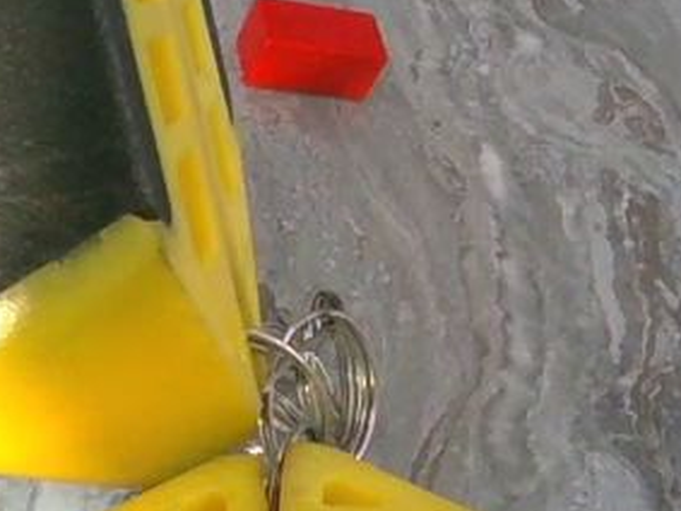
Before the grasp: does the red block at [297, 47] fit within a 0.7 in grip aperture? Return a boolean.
False
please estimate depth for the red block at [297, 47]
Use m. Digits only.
0.406
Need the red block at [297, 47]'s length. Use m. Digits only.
0.065
